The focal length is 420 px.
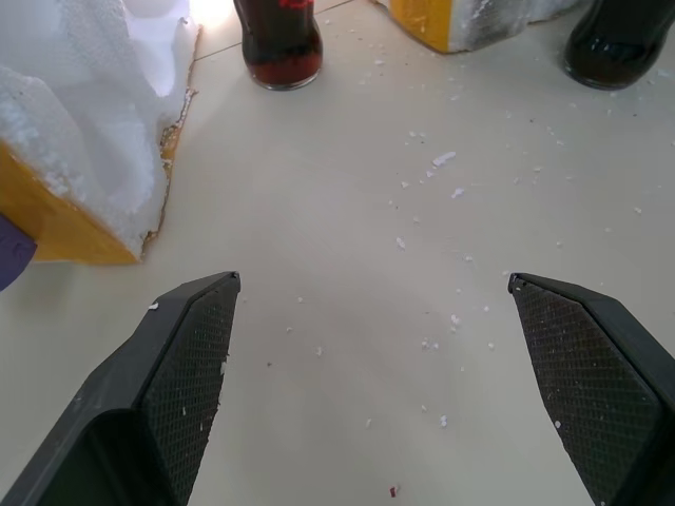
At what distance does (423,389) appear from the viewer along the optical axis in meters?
0.18

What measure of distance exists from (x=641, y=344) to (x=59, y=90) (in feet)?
0.71

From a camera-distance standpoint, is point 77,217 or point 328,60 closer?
point 77,217

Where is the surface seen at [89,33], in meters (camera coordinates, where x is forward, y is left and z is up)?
(0.192, 0.115, 0.103)

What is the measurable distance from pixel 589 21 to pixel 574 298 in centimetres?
27.2

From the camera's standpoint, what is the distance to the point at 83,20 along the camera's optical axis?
188 mm

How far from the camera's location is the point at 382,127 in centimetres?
26.5

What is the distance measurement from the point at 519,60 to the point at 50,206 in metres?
0.30

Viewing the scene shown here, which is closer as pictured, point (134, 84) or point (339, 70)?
point (134, 84)

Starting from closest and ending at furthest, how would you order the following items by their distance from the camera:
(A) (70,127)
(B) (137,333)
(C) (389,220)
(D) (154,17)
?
(B) (137,333), (A) (70,127), (C) (389,220), (D) (154,17)

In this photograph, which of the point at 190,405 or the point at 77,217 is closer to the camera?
the point at 190,405

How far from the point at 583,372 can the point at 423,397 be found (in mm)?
114

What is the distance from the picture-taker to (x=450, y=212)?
22.9 centimetres

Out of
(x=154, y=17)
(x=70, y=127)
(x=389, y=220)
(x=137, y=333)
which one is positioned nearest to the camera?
(x=137, y=333)

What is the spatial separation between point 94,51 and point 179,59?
0.10 metres

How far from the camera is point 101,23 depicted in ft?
0.66

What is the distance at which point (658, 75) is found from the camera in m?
0.28

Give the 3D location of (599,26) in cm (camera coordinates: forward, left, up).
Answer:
(26.0, -16.6, 14.4)

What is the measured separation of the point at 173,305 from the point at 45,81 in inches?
5.95

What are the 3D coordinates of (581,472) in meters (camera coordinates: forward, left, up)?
(0.074, -0.044, -0.039)

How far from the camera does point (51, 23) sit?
169 mm

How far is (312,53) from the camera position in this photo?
28.0cm

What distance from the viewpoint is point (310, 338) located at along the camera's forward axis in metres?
0.20
